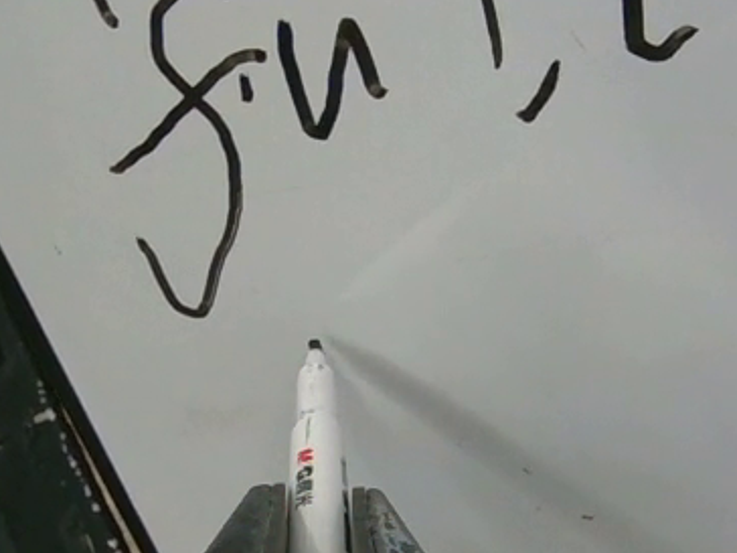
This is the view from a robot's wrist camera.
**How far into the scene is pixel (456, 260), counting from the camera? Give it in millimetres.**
About 169 millimetres

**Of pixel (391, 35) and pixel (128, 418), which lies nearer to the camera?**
Pixel (391, 35)

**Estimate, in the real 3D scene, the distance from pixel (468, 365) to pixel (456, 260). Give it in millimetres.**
About 25 millimetres

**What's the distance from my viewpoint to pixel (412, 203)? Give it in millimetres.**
About 165 millimetres

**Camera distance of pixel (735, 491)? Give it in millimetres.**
About 178 millimetres

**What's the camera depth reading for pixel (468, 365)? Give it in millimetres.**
About 181 millimetres

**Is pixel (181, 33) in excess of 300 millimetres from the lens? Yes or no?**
No

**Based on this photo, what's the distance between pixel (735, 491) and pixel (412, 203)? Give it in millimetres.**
About 89 millimetres

